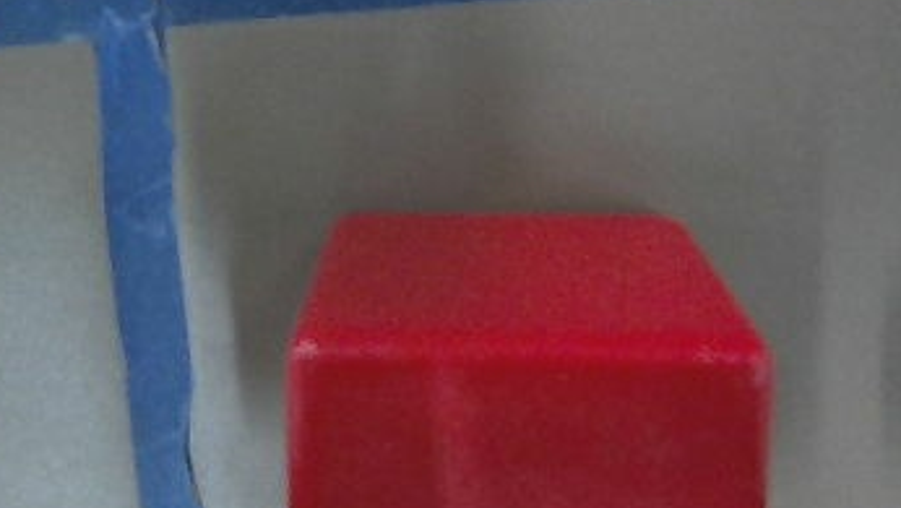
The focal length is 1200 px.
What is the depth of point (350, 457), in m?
0.123
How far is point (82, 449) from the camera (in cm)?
17.8
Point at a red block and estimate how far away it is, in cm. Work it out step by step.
Location: (527, 397)
Edge pixels: (290, 484), (764, 484)
Span in the image = 764 − 290 = 474 px
Actual span ≈ 4.8 cm
Distance = focal length × actual span ÷ span in the image = 1200 × 4.8 ÷ 474 = 12.2 cm
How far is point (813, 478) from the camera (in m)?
0.173
